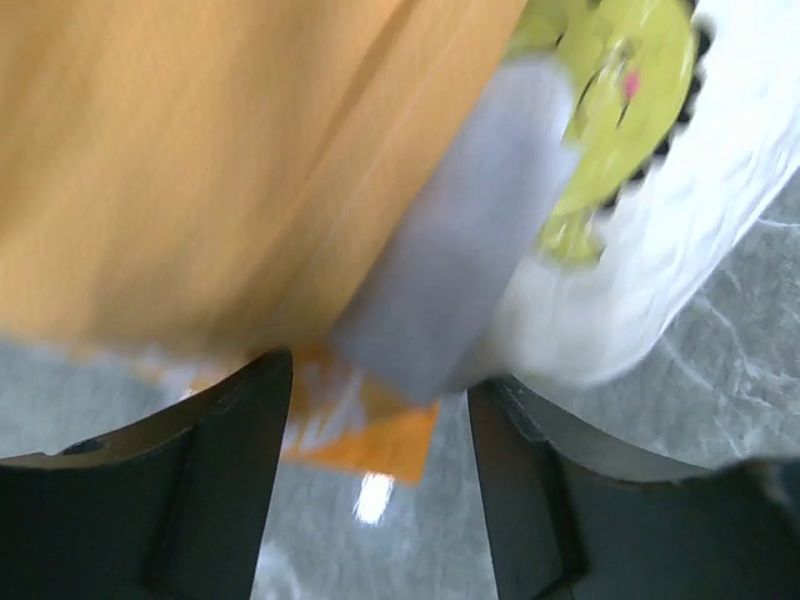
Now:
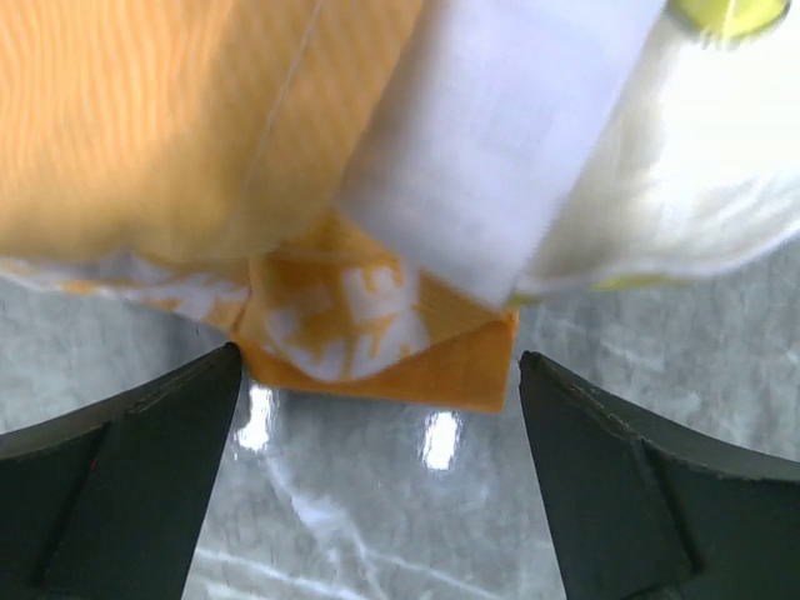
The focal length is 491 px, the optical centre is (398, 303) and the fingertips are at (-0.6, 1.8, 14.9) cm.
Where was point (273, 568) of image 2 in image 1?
out of view
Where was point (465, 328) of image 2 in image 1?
[397, 414]
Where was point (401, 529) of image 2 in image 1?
[333, 575]
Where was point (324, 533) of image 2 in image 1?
[265, 577]
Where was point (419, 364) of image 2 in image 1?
[356, 442]
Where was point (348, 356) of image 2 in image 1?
[300, 433]
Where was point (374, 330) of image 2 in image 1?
[323, 413]
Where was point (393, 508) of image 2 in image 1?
[327, 556]
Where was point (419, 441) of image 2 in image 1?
[354, 500]
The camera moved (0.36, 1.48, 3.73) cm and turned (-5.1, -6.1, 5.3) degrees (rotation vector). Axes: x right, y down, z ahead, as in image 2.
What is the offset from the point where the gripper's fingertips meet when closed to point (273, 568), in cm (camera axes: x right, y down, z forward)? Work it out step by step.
In image 1: out of view, so can't triangulate
Depth by eye ≈ 16.9 cm
Right of the camera = (x − centre x) × depth / focal length = (273 − 398) × 16.9 / 491 = -4.3 cm
Down from the camera = (y − centre y) × depth / focal length = (568 − 303) × 16.9 / 491 = 9.1 cm
Offset = (right, down, depth) − fingertips = (-4.3, 9.1, 16.9) − (-0.6, 1.8, 14.9) = (-3.7, 7.3, 2.0) cm
Between the fingers? no
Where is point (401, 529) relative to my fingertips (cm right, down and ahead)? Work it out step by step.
In image 1: (333, 575)
Lens distortion: small
Without the rotation = (333, 575) rotated by (5.1, 6.1, -5.3) degrees = (409, 521)
Shift in x = 409 − 401 = 8 px, too small to triangulate
Depth by eye ≈ 17.2 cm
Right of the camera = (x − centre x) × depth / focal length = (401 − 398) × 17.2 / 491 = 0.1 cm
Down from the camera = (y − centre y) × depth / focal length = (529 − 303) × 17.2 / 491 = 7.9 cm
Offset = (right, down, depth) − fingertips = (0.1, 7.9, 17.2) − (-0.6, 1.8, 14.9) = (0.7, 6.1, 2.3) cm
Between the fingers? no
